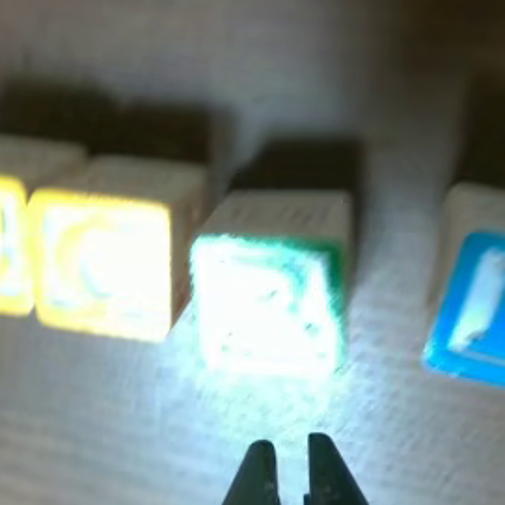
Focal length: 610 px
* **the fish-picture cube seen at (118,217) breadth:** 3.1 centimeters
